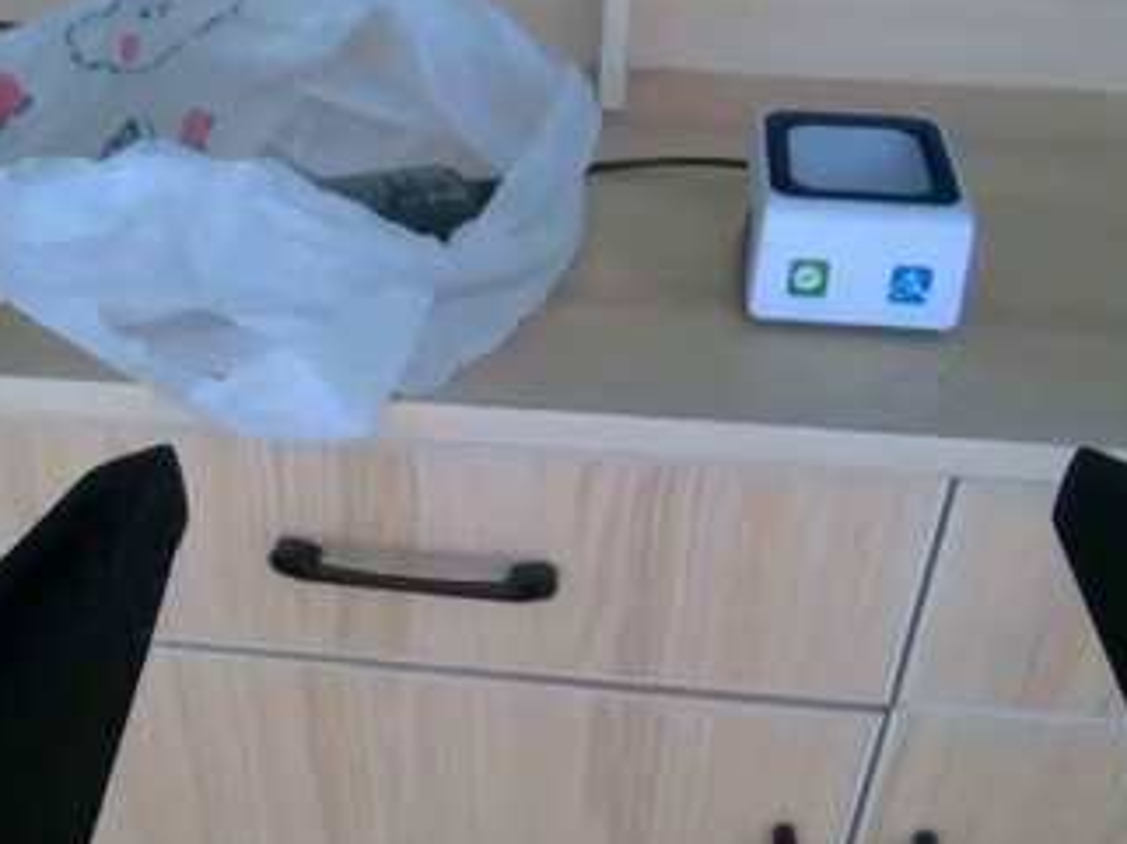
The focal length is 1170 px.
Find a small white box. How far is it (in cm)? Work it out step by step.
Pixel: (862, 211)
Endpoints: (750, 214), (974, 226)
Size in the image = √((974 - 750)² + (226 - 214)²) = 224 px
Actual size ≈ 9.3 cm
Depth = focal length × actual size / size in the image = 1170 × 9.3 / 224 = 48.6 cm
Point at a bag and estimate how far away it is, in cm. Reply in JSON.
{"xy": [292, 54], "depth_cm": 61.9}
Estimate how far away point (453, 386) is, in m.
0.464
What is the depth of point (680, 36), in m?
0.809
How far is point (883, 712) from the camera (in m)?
0.537
